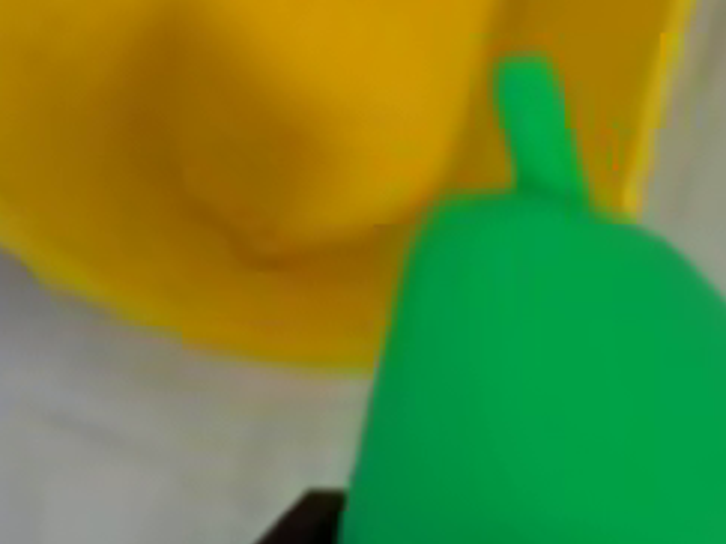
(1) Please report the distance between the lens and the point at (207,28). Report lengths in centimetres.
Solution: 39.3 centimetres
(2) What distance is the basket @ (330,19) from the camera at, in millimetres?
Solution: 395 millimetres
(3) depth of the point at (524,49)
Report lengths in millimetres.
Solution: 366 millimetres
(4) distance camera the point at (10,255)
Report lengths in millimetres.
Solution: 404 millimetres
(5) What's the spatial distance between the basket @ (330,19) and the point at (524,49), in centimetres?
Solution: 7.1 centimetres
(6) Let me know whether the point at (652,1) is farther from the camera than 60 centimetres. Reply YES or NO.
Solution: NO
